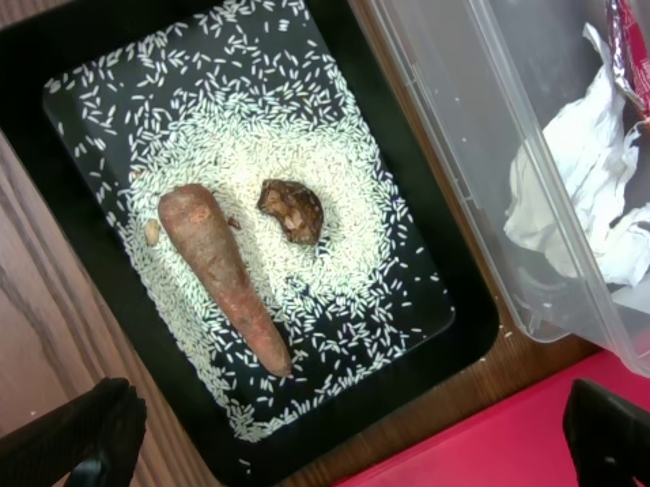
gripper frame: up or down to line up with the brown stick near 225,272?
down

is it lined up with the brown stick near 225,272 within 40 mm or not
No

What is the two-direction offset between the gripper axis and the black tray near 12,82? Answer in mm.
177 to the left, 49 up

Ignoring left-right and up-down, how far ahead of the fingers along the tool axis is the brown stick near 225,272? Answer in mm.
140

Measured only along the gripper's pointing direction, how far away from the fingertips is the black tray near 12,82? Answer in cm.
17.0

